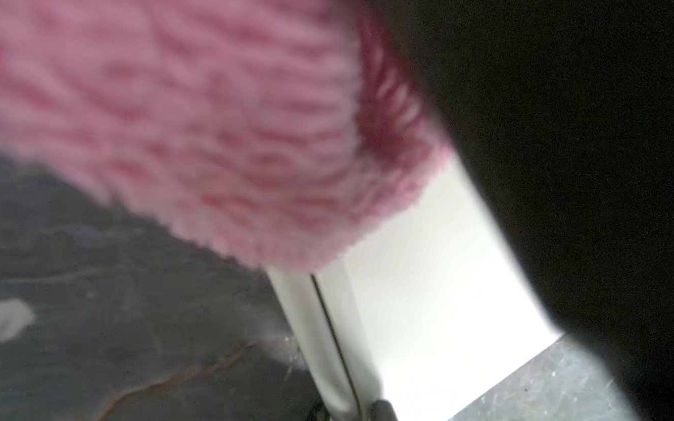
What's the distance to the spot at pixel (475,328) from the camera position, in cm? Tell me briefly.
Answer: Roughly 10.2 centimeters from the viewpoint.
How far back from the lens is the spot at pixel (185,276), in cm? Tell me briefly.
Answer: About 6.6 centimeters.
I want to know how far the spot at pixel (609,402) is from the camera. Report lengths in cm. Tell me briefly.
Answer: The camera is 15.7 centimeters from the spot at pixel (609,402).
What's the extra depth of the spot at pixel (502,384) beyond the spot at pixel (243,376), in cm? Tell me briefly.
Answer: I'd say 4.0 centimeters.
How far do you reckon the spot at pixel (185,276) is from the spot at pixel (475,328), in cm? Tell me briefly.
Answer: That's roughly 8.4 centimeters.
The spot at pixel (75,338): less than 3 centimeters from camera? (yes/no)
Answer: No.
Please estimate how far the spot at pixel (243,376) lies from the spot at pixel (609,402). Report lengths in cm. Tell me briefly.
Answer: About 18.1 centimeters, straight-line.
